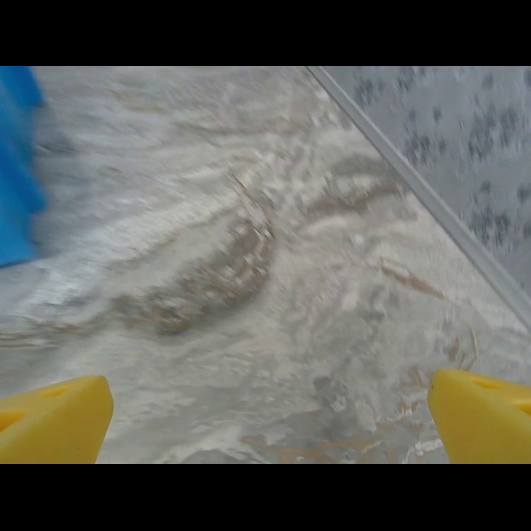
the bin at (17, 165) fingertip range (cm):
21
